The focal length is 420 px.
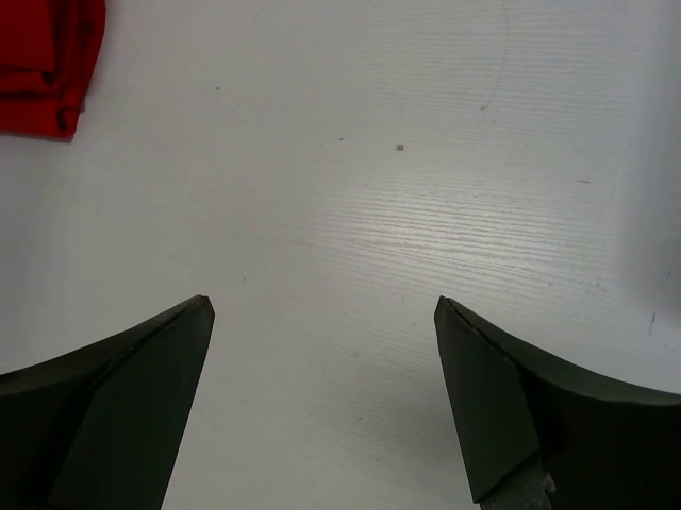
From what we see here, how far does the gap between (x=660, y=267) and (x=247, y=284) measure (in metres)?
0.33

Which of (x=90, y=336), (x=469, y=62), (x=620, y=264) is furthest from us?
(x=90, y=336)

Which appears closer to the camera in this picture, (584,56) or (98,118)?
(584,56)

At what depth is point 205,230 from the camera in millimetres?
417

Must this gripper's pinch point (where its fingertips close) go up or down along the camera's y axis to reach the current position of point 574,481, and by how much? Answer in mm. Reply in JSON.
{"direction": "down", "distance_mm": 19}

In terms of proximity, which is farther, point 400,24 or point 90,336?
point 90,336

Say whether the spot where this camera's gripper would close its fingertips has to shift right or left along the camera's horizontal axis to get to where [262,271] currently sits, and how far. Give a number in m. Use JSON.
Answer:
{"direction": "left", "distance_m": 0.067}

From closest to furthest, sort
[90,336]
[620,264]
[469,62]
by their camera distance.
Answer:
[620,264]
[469,62]
[90,336]

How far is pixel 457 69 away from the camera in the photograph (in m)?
0.35

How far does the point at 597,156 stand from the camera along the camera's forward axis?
1.007 ft

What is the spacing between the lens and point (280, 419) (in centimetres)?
37.2

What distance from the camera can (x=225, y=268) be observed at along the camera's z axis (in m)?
0.41

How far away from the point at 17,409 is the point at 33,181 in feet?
1.88

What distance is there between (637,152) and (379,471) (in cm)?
31.4

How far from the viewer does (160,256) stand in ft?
1.42

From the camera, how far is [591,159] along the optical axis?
0.31 meters

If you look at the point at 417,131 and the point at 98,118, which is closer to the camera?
the point at 417,131

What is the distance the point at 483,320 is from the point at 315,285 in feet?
0.85

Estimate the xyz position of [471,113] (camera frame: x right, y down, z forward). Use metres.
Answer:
(0.108, -0.122, 0.341)

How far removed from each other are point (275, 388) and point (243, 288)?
97 millimetres

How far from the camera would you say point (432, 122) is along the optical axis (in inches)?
13.83

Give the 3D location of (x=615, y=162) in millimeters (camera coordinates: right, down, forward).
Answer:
(202, -73, 303)

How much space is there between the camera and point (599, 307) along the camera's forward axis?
0.976ft

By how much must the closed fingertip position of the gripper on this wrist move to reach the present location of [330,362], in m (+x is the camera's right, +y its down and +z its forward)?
(-0.003, 0.071, 0.212)

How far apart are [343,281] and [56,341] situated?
1.158ft

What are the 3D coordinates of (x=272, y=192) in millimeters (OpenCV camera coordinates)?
(-64, -65, 396)

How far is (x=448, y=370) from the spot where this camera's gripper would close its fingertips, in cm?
4.8
